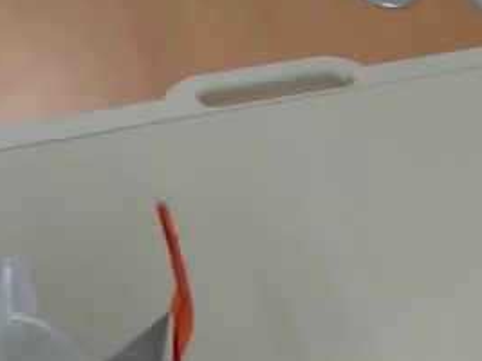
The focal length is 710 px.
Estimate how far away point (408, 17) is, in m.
0.869
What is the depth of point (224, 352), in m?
0.332
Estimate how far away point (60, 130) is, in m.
0.400
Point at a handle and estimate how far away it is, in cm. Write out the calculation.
Location: (293, 78)
Edge pixels: (165, 99), (368, 67)
Apparent span = √((368 − 165)² + (99 − 67)²) = 206 px
True span ≈ 13.5 cm
Depth = focal length × true span / apparent span = 710 × 13.5 / 206 = 46.5 cm
